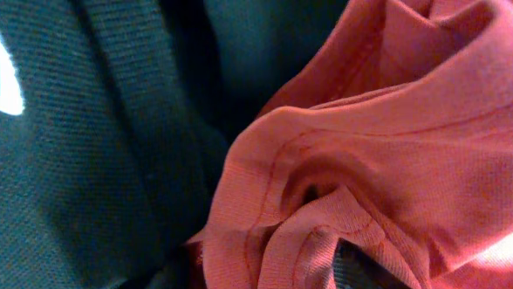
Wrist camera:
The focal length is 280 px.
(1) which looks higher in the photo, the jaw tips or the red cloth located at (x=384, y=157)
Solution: the red cloth located at (x=384, y=157)
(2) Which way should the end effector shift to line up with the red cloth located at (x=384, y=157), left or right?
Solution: right
